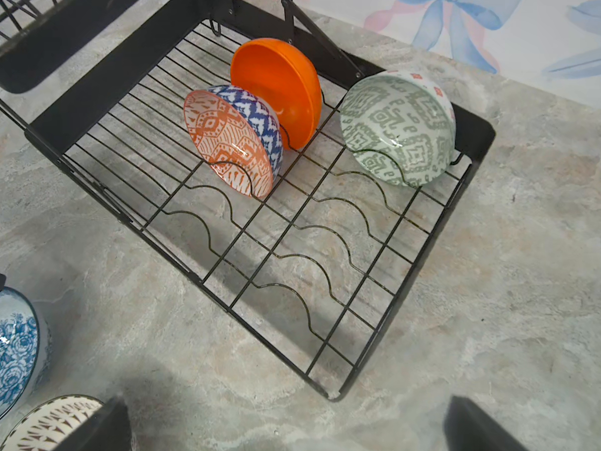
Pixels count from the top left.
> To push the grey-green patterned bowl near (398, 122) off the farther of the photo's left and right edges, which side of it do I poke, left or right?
right
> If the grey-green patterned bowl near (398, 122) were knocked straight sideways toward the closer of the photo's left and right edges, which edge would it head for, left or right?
right
